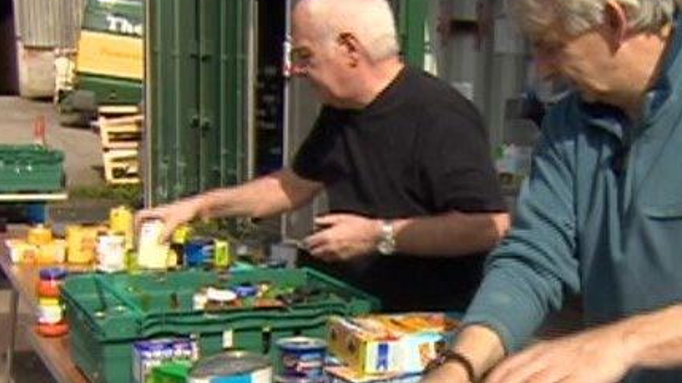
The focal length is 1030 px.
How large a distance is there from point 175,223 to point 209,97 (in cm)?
602

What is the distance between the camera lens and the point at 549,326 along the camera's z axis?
2.06 m

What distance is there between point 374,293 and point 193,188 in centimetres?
681

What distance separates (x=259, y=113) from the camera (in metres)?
8.24

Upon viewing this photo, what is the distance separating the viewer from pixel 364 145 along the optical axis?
9.23 feet

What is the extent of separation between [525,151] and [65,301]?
90.4 inches

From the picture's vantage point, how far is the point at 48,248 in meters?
4.10

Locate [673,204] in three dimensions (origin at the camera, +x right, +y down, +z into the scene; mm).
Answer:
(532, 20, 1629)

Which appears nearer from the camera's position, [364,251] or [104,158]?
[364,251]

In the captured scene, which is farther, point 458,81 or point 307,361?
point 458,81

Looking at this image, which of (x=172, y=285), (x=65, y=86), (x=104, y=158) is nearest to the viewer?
(x=172, y=285)

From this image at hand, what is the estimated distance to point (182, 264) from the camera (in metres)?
3.21

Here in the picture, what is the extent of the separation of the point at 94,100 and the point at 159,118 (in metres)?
7.31

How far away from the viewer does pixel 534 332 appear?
5.95 feet

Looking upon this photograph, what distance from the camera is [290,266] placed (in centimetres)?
303

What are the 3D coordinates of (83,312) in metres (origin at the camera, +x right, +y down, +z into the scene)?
(-0.63, 0.30, 2.53)

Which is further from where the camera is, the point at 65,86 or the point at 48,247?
the point at 65,86

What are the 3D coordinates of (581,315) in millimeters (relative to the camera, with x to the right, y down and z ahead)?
(463, 239, 1967)

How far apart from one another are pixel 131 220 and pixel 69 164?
10786 millimetres

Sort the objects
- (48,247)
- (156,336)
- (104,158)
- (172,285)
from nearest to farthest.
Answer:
(156,336), (172,285), (48,247), (104,158)

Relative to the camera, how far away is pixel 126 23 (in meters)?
16.4

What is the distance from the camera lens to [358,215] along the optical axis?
9.24ft

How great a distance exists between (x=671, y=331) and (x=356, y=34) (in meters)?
1.46
